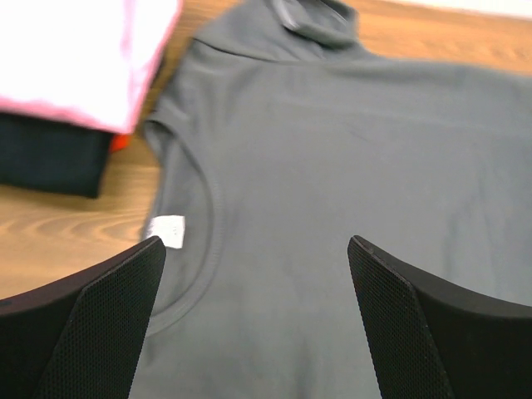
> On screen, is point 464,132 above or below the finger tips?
Point 464,132 appears above the finger tips in the shot.
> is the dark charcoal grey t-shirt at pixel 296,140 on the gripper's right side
Yes
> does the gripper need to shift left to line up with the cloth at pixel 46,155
Yes
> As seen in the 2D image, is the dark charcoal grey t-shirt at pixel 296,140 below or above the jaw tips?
The dark charcoal grey t-shirt at pixel 296,140 appears above the jaw tips in the 2D image.
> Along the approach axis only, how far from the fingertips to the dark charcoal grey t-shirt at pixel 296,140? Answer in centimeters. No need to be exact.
Estimated 17 cm.
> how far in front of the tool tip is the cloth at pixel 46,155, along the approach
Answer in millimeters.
93 mm along the approach axis.
